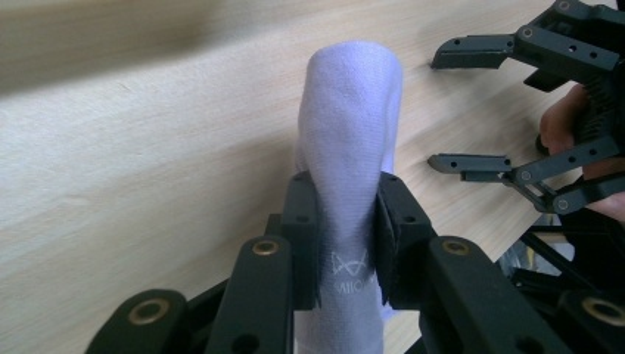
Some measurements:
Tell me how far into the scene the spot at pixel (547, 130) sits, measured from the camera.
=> 217 mm
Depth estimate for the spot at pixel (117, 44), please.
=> 115 mm
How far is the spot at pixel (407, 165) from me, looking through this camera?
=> 188 mm
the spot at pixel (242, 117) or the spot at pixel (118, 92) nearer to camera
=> The spot at pixel (118, 92)
